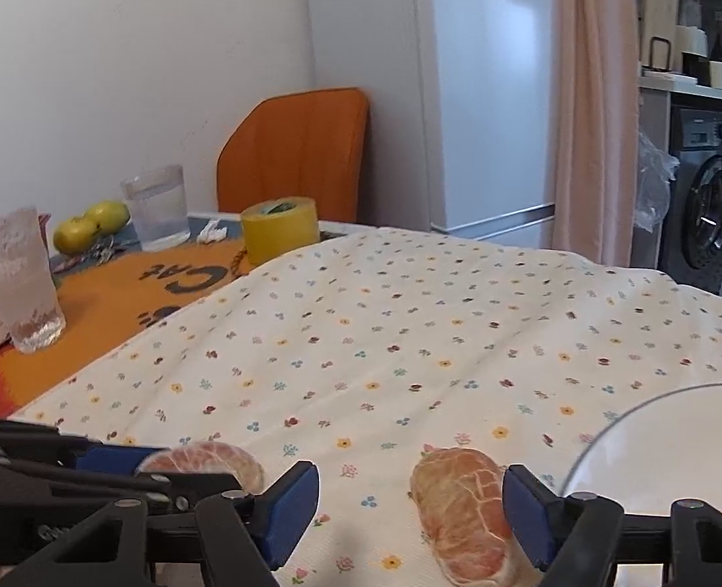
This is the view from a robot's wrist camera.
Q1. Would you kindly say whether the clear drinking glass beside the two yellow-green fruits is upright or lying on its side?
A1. Standing upright

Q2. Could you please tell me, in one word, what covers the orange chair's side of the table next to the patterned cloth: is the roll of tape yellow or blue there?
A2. Yellow

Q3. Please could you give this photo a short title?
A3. Gripper reaching for peeled citrus segments

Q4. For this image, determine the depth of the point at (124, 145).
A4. 110.9 centimetres

